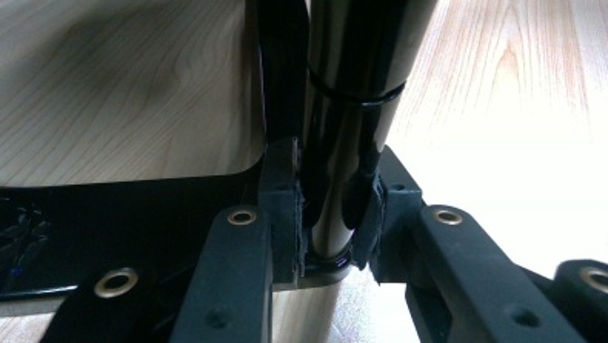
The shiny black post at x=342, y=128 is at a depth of 0.066 meters.
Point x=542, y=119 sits 0.162 meters from the camera.
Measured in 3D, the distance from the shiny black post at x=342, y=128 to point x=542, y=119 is 0.146 meters.
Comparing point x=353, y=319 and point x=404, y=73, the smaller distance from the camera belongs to point x=404, y=73.
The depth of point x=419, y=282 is 0.075 meters.
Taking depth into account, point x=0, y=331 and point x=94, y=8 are 0.178 meters apart.
